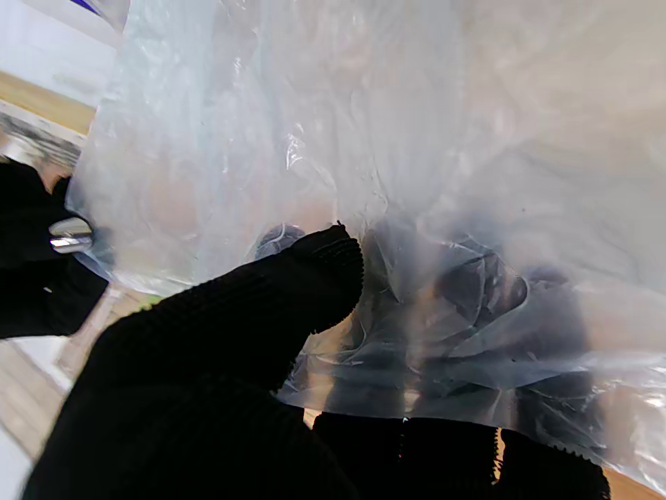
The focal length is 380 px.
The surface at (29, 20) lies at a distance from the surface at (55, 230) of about 60.6 cm.
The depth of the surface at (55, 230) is 17.9 cm.
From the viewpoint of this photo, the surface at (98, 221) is 18.9 cm away.
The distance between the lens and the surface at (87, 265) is 19.4 cm.
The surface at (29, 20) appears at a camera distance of 57.9 cm.
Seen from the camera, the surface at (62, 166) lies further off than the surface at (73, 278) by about 34.9 cm.
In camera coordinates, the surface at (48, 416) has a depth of 45.7 cm.
